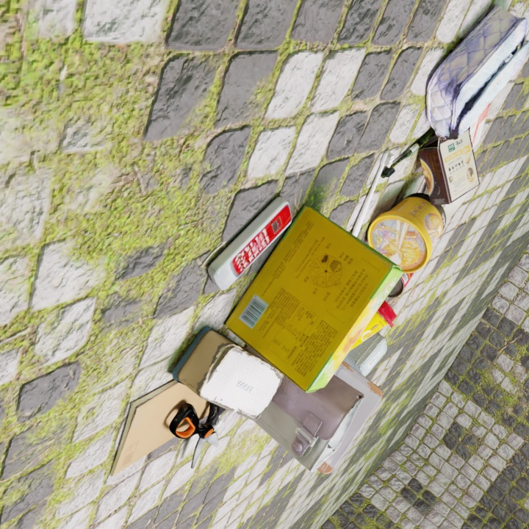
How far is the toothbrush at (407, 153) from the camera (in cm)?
112.2
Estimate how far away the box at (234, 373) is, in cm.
94.5
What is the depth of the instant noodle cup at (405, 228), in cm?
121.1
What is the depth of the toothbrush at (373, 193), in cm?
109.5
